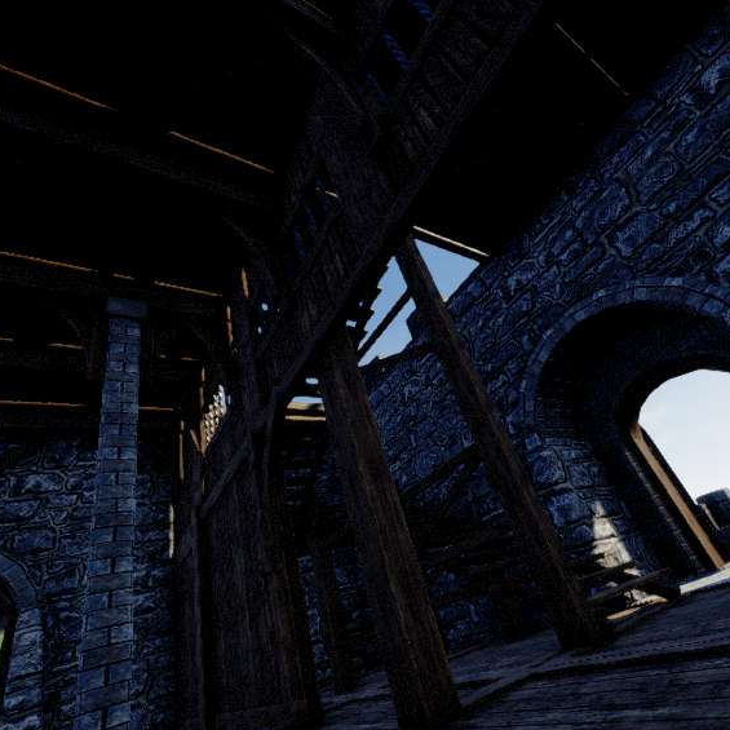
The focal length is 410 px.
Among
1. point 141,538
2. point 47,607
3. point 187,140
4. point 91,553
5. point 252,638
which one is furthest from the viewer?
point 141,538

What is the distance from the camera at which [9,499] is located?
8.06 m

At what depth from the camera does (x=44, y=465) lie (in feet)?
28.5

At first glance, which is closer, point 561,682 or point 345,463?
point 561,682

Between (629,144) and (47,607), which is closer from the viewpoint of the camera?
(629,144)

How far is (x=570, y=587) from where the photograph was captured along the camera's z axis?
3.68m

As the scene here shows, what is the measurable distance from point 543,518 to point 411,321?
870cm

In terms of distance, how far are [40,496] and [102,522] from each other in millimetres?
5615

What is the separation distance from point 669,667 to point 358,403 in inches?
106

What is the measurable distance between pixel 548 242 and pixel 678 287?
2255 mm

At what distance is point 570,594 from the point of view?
3640 mm

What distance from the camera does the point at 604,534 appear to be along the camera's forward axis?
5.80 metres

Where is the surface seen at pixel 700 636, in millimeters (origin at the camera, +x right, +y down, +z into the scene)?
(2281, 1841, 2659)

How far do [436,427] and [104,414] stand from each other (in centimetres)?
597

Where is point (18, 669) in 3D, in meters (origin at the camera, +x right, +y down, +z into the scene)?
(-5.50, 4.87, 6.58)

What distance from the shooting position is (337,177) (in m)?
3.96

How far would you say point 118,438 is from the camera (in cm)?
485

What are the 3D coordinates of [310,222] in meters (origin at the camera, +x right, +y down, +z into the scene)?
(-0.57, -1.52, 4.54)

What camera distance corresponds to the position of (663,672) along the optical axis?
2.13 metres

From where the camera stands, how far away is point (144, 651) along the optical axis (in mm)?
7604

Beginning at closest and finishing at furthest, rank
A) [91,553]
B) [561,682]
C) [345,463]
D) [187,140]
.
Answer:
[561,682]
[345,463]
[91,553]
[187,140]

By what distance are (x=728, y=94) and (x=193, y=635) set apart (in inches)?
426

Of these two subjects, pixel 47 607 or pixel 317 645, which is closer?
pixel 47 607
